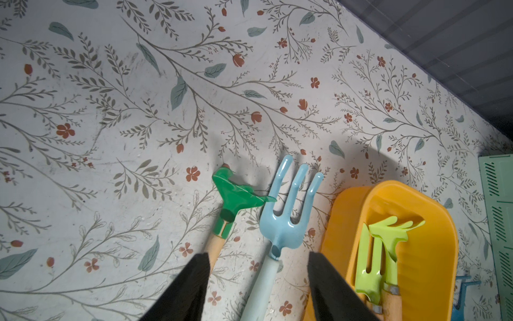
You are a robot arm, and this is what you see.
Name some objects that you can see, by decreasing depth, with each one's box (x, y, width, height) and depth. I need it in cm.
- light green garden fork: [355, 223, 28, 95], 25.7 cm
- yellow plastic bin: [320, 181, 138, 140], 25.1 cm
- light blue garden fork: [240, 155, 84, 166], 22.8 cm

